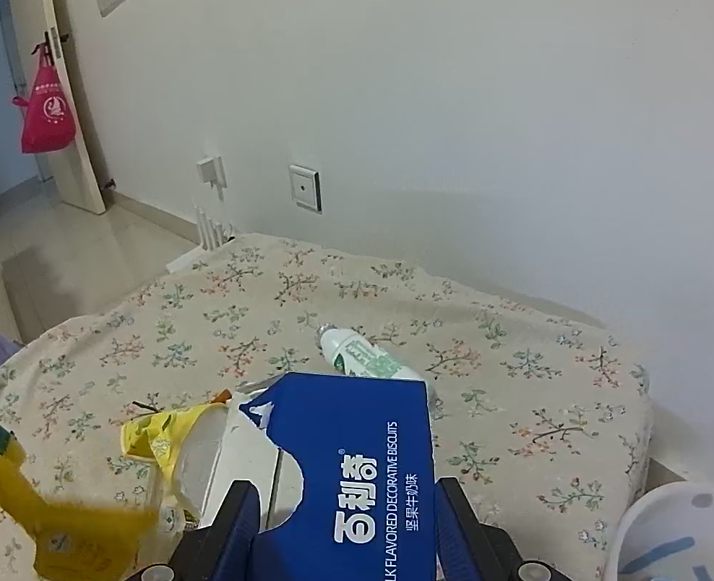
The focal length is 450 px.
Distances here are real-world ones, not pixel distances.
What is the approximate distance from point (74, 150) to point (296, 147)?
1555 millimetres

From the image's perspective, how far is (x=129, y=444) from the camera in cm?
23.3

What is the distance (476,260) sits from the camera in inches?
26.68

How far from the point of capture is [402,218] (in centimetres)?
75.4

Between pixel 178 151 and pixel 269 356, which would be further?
pixel 178 151

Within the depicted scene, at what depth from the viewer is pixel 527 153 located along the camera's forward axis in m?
0.54

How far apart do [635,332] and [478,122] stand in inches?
13.82

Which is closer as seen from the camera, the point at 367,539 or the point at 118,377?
the point at 367,539

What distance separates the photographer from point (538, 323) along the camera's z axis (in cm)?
42.9

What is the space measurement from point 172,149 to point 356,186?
0.81 m

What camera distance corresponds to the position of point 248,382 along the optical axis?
0.40 metres

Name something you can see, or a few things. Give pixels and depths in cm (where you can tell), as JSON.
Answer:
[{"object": "box", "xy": [358, 513], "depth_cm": 10.3}, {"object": "bin", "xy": [698, 556], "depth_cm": 28.2}, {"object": "bottle", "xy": [373, 365], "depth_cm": 36.8}, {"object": "wrapper", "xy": [84, 531]}]

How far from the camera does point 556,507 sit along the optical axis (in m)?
0.27

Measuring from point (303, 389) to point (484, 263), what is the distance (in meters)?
0.58

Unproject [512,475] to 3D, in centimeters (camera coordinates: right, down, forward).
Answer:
(11.7, 13.2, 29.4)

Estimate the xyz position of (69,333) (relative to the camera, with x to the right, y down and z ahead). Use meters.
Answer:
(-0.358, 0.038, 0.472)

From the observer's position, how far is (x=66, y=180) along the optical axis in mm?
2063

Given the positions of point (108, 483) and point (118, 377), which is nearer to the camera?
point (108, 483)
